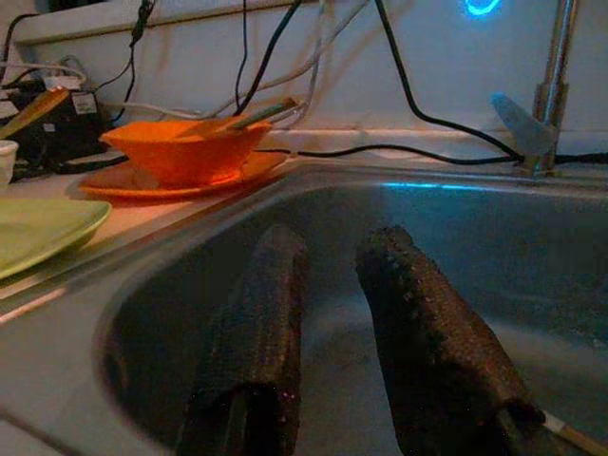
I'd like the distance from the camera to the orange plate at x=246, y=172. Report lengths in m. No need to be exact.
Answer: 0.41 m
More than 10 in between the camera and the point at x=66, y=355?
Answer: No
